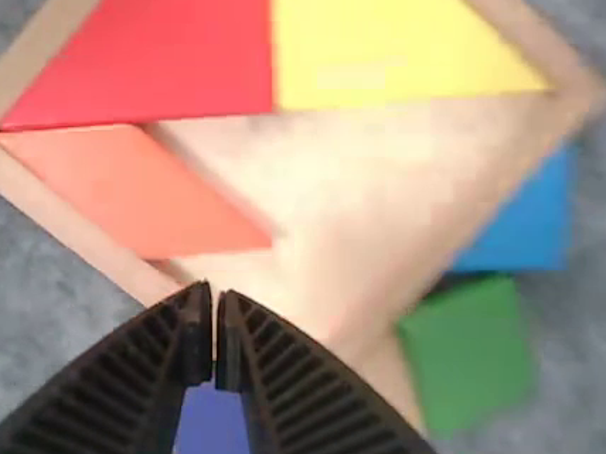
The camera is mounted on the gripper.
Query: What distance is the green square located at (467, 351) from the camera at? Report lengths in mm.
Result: Somewhere near 186 millimeters.
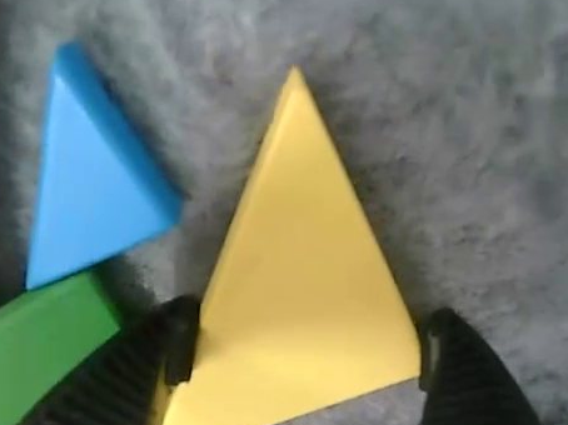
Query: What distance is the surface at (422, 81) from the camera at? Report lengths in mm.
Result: Somewhere near 90 millimeters.
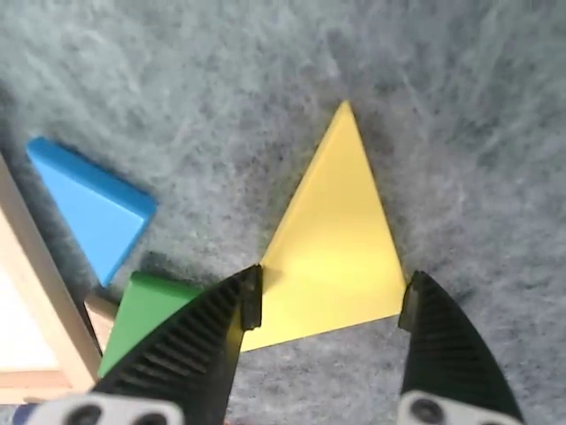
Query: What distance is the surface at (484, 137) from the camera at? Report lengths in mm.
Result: Somewhere near 97 millimeters.
